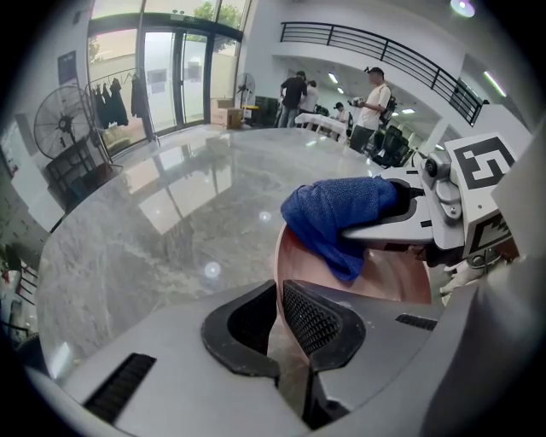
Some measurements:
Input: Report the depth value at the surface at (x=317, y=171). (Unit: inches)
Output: 12.0 in
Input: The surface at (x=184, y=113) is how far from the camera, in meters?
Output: 2.138 m
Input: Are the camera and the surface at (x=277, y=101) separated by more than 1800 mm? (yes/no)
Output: yes
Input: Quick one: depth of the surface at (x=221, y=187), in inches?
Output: 7.9 in
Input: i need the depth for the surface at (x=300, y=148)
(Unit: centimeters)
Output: 39.0 cm
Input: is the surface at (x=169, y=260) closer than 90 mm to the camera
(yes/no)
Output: no
